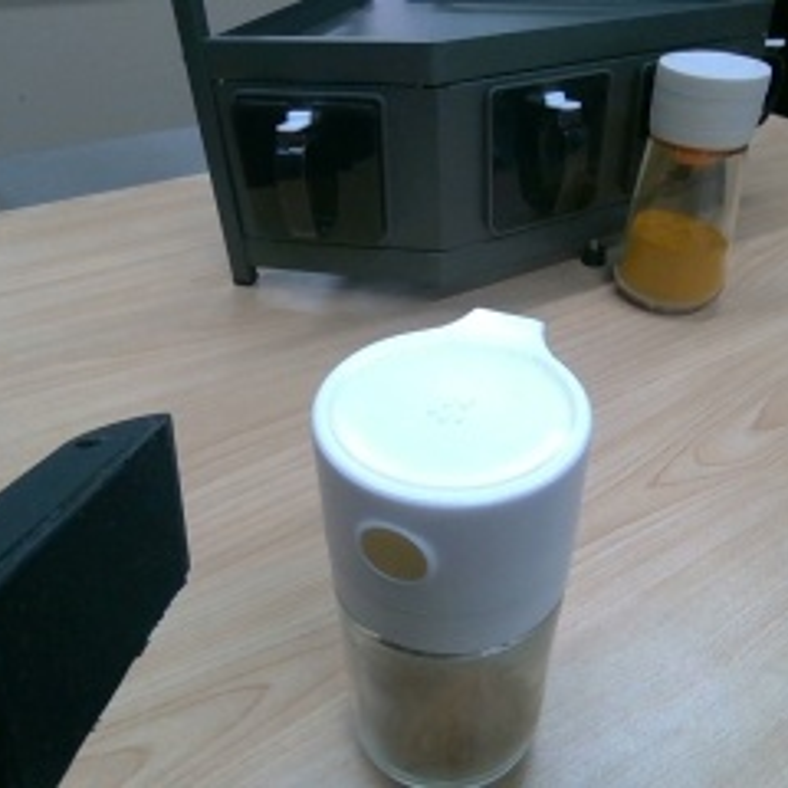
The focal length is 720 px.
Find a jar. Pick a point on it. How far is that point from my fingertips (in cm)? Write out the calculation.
Where the fingertips would meet: pixel (501, 443), depth ≈ 11.4 cm
Jar: pixel (707, 83), depth ≈ 40.3 cm
Forward = object depth - fingertip depth = 40.3 - 11.4 = 28.9 cm
Right of the fingertips ≈ 14.2 cm
Down from the fingertips ≈ -18.5 cm
Straight-line distance = √(forward² + right² + down²) = √(28.9² + 14.2² + (-18.5)²) = 37.1 cm
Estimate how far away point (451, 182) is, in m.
0.417
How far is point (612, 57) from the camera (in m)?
0.432
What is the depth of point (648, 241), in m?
0.461
